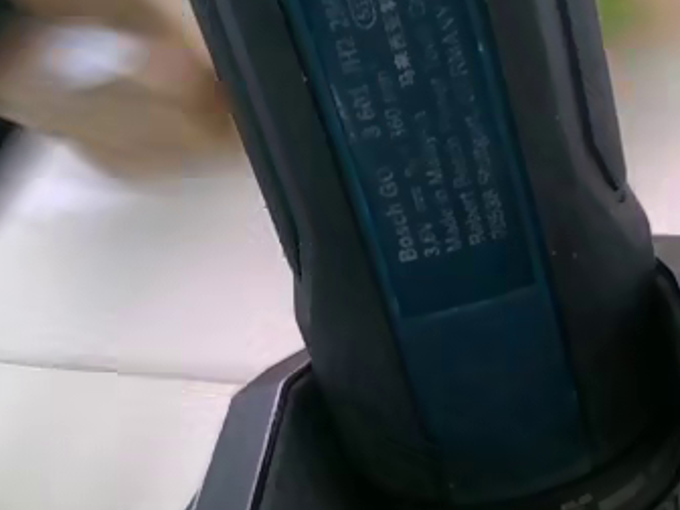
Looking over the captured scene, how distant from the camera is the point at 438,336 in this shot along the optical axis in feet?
0.218

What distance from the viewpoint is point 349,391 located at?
2.88 inches

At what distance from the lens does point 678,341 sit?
0.067 m

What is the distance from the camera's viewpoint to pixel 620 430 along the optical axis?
7.0 centimetres

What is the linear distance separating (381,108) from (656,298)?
32mm

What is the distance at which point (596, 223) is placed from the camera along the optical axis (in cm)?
6.5

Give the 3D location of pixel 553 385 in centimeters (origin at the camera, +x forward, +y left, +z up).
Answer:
(6.7, -1.8, -1.1)

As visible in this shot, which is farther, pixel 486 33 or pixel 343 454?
pixel 343 454

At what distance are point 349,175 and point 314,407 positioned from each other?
0.088ft

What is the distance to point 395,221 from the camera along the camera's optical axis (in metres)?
0.064

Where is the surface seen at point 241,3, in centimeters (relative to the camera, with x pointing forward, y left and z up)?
(6.2, 0.7, 1.9)

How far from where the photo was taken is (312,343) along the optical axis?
0.245 ft

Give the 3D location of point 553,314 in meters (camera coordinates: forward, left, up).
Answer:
(0.065, -0.018, -0.005)

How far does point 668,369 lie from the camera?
0.239ft

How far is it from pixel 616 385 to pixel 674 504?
0.017 metres

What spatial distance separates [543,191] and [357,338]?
0.020 m

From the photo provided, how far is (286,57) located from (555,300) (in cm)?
2.9

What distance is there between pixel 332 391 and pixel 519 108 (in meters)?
0.031

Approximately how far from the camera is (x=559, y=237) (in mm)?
64
